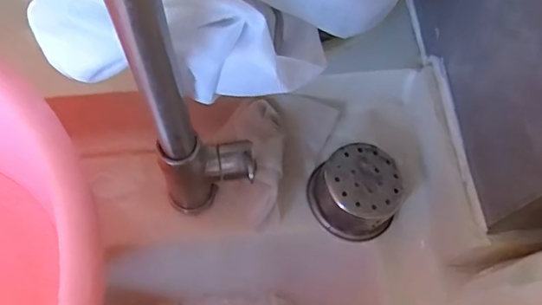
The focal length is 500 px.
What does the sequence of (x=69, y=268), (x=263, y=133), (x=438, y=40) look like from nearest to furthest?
(x=69, y=268), (x=438, y=40), (x=263, y=133)

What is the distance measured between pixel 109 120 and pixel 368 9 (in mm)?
252

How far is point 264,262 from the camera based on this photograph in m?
0.60

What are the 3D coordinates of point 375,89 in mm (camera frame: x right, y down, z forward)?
(93, -56, 446)

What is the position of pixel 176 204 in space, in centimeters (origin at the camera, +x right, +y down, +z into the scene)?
(-8.0, 4.4, 42.3)

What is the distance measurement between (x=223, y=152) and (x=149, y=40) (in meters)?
0.16

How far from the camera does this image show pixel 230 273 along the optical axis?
0.59 meters

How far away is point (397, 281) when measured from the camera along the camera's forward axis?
407 mm

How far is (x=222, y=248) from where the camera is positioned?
1.947ft

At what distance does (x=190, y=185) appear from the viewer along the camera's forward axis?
38.0 centimetres

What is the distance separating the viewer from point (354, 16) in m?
0.29

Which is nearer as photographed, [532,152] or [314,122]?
[532,152]

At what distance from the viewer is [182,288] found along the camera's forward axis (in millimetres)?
572

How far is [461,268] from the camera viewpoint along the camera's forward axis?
380mm

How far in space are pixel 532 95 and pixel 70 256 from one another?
0.27 m

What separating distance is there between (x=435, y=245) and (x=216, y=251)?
281 mm

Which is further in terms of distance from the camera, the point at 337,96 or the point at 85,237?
the point at 337,96

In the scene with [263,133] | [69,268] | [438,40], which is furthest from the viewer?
[263,133]

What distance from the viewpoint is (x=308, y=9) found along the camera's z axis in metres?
0.28

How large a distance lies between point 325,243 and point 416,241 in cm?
19.4

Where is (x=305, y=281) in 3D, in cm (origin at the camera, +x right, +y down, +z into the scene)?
(4.0, 15.1, 58.5)

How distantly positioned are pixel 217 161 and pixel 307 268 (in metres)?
0.27
